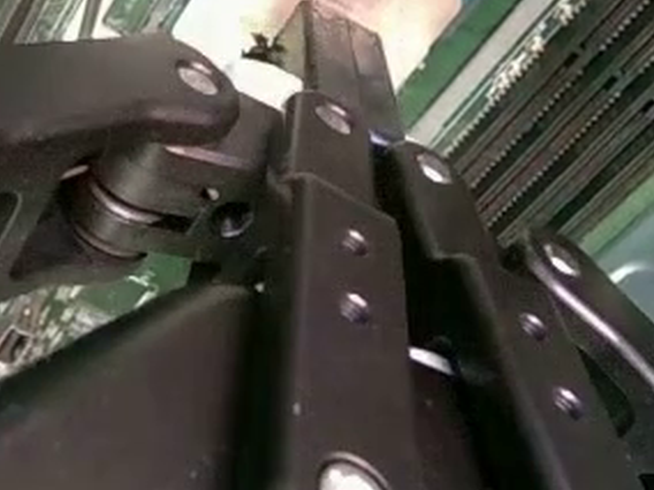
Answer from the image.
### Between pixel (464, 35) and pixel (19, 60), what's closest to the camera?
Pixel (19, 60).

### How far from the camera would you say pixel (560, 360) is? Roughly is fine.
10 centimetres.

### Check if pixel (392, 389) is closer to camera than pixel (383, 83).
Yes.

